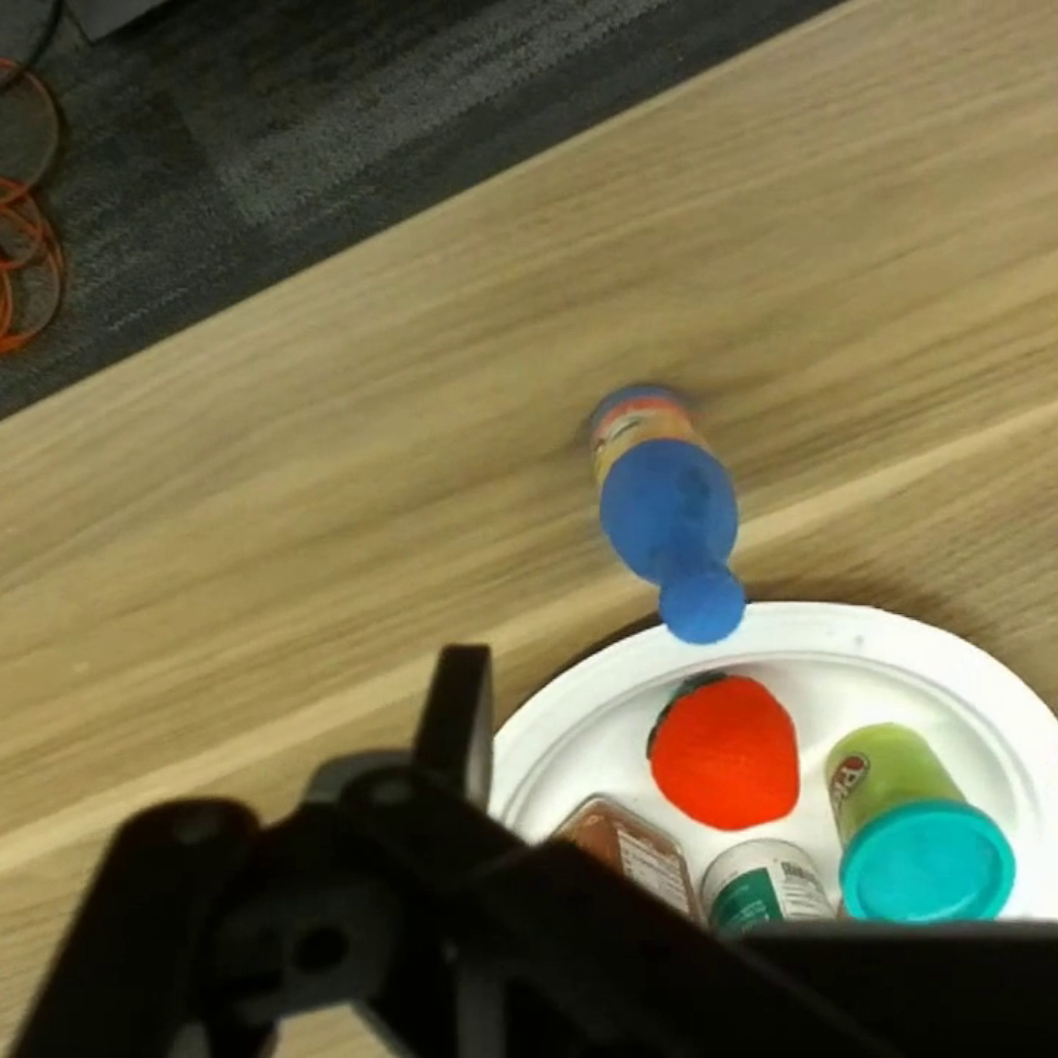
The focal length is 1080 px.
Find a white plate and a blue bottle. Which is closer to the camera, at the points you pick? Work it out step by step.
White plate: pixel (853, 663), depth ~ 33.2 cm
Blue bottle: pixel (670, 512), depth ~ 23.9 cm
Compare the depths: 23.9 < 33.2
Closer to the camera: blue bottle
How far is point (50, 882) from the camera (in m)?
0.37
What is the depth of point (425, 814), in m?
0.11
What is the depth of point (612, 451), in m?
0.27
